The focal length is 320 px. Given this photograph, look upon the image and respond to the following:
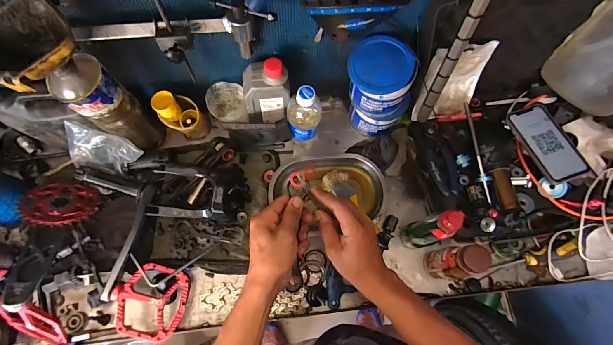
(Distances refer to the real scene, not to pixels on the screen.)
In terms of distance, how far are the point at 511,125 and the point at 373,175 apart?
272 millimetres

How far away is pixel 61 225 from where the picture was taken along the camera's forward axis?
54.0cm

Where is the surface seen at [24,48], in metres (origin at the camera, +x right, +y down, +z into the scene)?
(-0.349, -0.153, 0.393)

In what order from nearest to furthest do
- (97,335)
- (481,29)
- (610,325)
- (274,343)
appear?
(481,29) → (97,335) → (610,325) → (274,343)

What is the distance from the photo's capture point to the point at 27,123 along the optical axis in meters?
0.512

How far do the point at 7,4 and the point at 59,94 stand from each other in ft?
0.368

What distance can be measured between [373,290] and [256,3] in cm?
38.9

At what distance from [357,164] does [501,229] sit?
265 millimetres

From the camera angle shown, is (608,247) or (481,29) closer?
(481,29)

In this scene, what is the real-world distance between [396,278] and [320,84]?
1.368ft

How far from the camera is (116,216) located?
0.612m

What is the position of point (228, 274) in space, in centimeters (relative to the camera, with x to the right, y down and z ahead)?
(-14.1, 18.5, 57.6)

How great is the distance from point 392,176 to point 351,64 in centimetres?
23.1

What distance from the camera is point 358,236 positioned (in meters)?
0.431

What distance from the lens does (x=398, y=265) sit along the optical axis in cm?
59.1

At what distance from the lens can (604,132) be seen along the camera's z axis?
571mm

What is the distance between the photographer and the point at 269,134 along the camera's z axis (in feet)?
1.962

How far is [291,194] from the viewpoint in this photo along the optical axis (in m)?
0.462

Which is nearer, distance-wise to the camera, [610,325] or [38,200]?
[38,200]

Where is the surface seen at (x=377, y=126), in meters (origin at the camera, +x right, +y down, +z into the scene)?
(0.138, -0.089, 0.619)

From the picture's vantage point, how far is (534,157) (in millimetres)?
569

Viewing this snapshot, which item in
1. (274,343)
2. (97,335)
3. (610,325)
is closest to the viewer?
(97,335)
